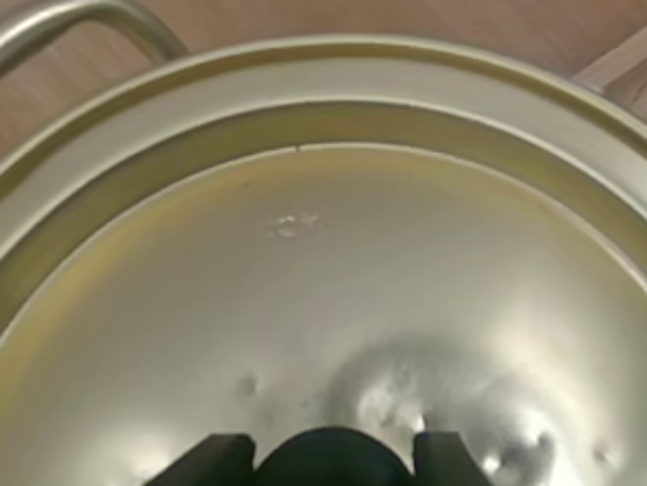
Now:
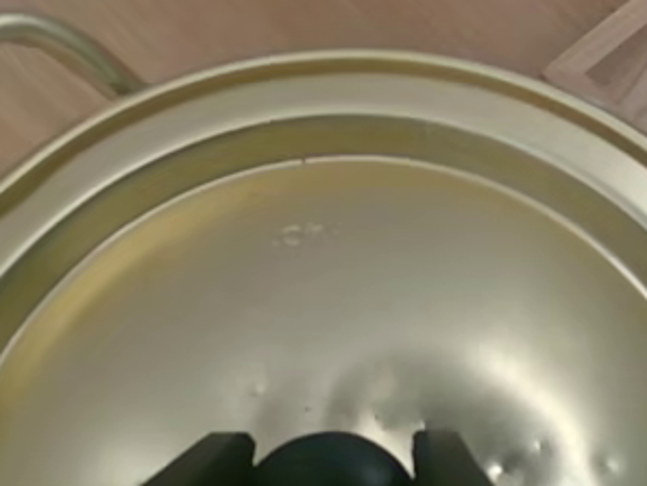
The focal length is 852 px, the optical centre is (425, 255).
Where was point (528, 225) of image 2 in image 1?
[537, 221]
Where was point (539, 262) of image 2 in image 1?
[545, 253]
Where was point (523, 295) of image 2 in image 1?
[531, 279]
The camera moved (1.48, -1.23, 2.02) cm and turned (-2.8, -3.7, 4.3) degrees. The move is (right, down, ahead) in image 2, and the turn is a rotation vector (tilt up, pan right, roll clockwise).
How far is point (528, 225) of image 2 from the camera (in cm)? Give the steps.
In image 1: (537, 221)
Lens distortion: small
With the camera's turn undone = (537, 221) rotated by (2.8, 3.7, -4.3) degrees = (589, 168)
Shift in x = 589 - 528 = 61 px
Pixels from centre = 589 - 425 = 164 px
Depth = (focal length × move right - pixels from centre × move ahead) / shift = (852 × 1.48 - 164 × 2.02) / 61 = (1260.96 - 331.28) / 61 = 929.68 / 61 = 15.2 cm
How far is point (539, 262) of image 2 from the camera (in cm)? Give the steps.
In image 1: (545, 253)
Lens distortion: small
With the camera's turn undone = (545, 253) rotated by (2.8, 3.7, -4.3) degrees = (600, 200)
Shift in y = 200 - 262 = -62 px
Pixels from centre = 200 - 255 = -55 px
Depth = (focal length × move down - pixels from centre × move ahead) / shift = (852 × (-1.23) - (-55) × 2.02) / (-62) = (-1047.96 - (-111.1)) / (-62) = -936.86 / (-62) = 15.1 cm
